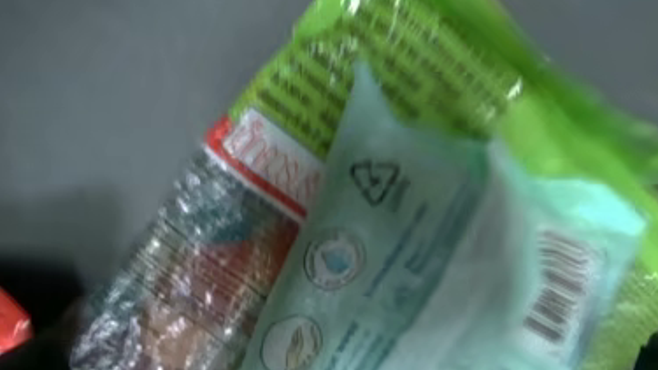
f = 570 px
Q1. Estimate, in the real 3D scene, the distance from point (67, 74) to point (37, 78). Report lengths in cm. Answer in JSON.
A1. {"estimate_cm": 0.7}

Q2. What is the distance between the camera and point (4, 325) in cm? Answer in JSON.
A2. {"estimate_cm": 13.2}

Q3. What is the distance between point (546, 86) and point (158, 269), measured point to point in cm? Answer in JSON.
A3. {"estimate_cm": 11.3}

Q4. Depth of point (67, 74) from the viewer in cm? Answer in JSON.
A4. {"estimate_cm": 13.9}

Q5. Give me the range from the camera to point (546, 86). Report lengths in cm. Answer in JSON.
A5. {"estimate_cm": 14.8}

Q6. Quick one: depth of point (558, 35) in cm? Answer in JSON.
A6. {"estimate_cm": 14.8}

